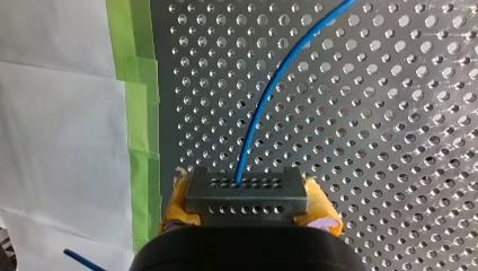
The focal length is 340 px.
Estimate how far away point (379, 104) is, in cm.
31.3
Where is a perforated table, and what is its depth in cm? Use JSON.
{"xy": [395, 141], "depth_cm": 31.6}
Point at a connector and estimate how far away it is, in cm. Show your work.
Position in the image: (247, 194)
Endpoints: (186, 196), (306, 196)
Size in the image = 306 - 186 = 120 px
Actual size ≈ 4.4 cm
Depth = focal length · actual size / size in the image = 340 · 4.4 / 120 = 12.5 cm
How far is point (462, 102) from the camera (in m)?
0.29
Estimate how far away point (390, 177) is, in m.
0.33
